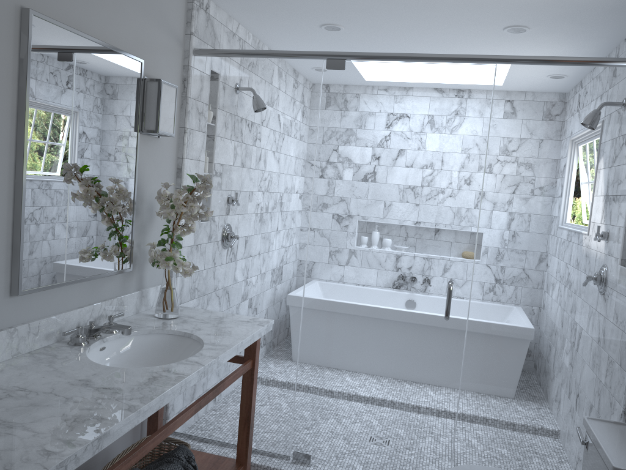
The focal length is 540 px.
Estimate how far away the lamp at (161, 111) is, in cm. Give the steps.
Edge pixels: (160, 79), (156, 136)
True size ≈ 27.7 cm
Size in the image = √((160 − 156)² + (136 − 79)²) = 57 px
Depth = focal length × true size ÷ size in the image = 540 × 27.7 ÷ 57 = 262.4 cm
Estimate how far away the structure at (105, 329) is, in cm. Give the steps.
Edge pixels: (68, 343), (131, 327)
True size ≈ 26.9 cm
Size in the image = √((131 − 68)² + (343 − 327)²) = 65 px
Depth = focal length × true size ÷ size in the image = 540 × 26.9 ÷ 65 = 223.5 cm
